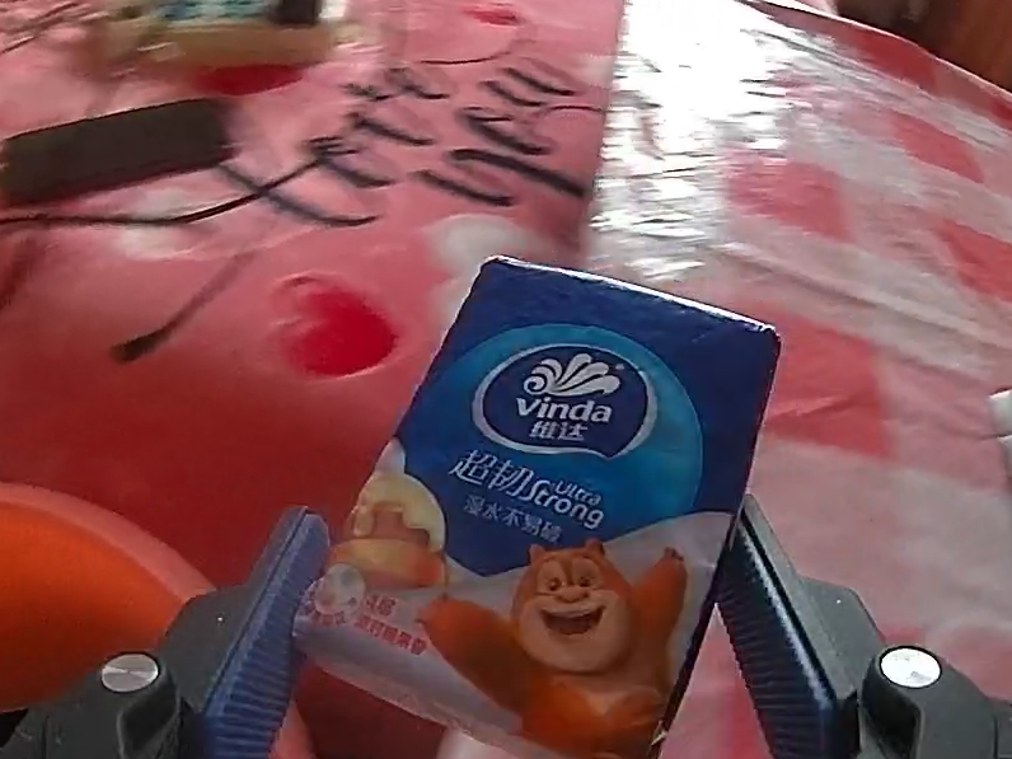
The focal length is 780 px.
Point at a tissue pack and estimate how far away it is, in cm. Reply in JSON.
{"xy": [520, 570], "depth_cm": 9.9}
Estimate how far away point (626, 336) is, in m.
0.120
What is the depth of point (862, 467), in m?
0.208
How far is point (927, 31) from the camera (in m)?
2.045
